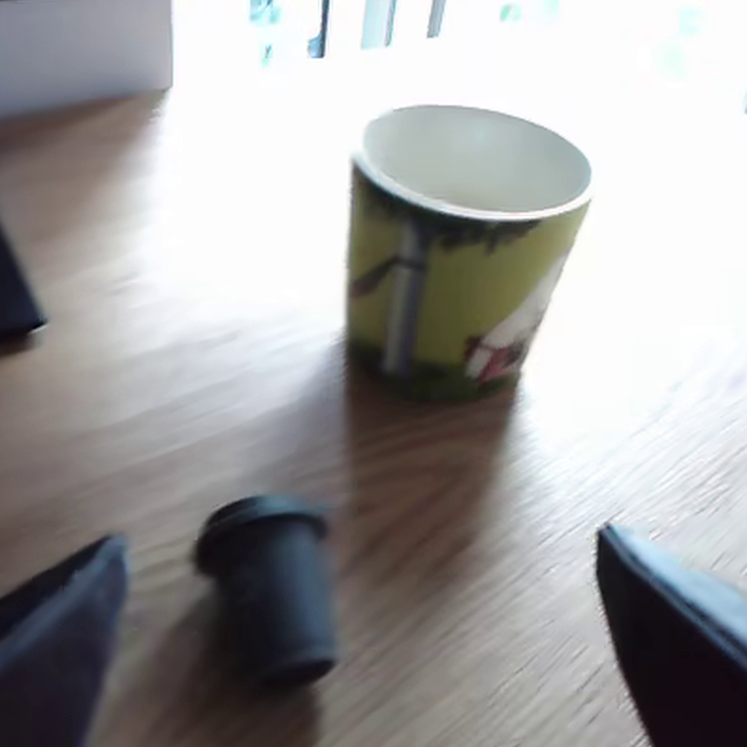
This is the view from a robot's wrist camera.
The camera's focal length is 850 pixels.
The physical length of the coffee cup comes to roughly 10.6cm.
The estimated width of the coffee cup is 7.2cm.
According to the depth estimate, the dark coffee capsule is 21.4cm from the camera.
